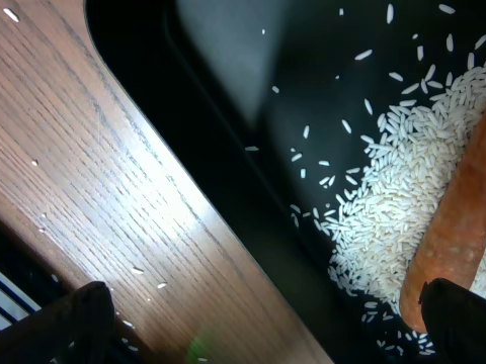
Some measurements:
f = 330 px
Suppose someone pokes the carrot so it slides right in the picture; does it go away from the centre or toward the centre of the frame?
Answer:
away from the centre
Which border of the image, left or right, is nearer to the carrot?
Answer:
right
